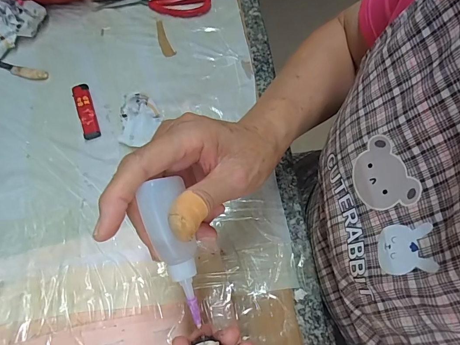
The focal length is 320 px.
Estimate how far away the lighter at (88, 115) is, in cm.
37.7
